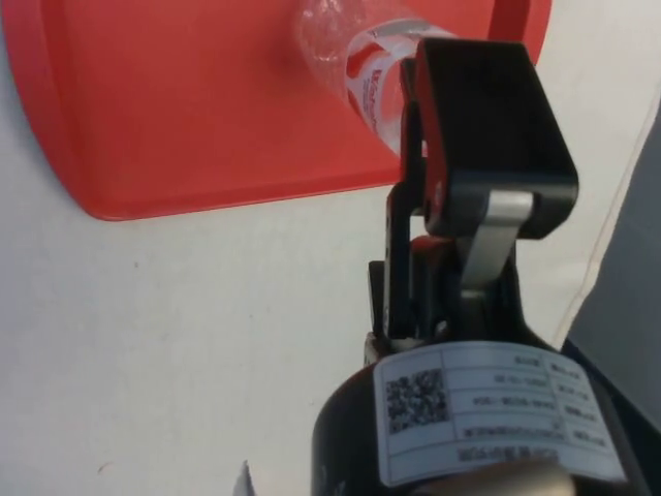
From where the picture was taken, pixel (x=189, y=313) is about 57.1 cm away.
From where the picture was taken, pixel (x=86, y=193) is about 45.7 cm away.
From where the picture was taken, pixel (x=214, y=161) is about 49.1 cm away.
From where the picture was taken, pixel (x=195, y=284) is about 55.5 cm away.
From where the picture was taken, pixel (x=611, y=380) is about 147.0 cm away.
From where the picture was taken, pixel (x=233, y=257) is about 55.5 cm away.
